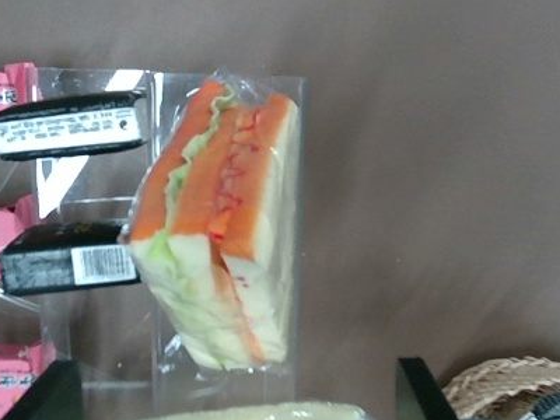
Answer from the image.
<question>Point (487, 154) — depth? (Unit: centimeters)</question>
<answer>43.9cm.</answer>
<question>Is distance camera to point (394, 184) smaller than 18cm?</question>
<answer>No.</answer>
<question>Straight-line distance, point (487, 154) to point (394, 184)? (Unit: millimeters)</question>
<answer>81mm.</answer>
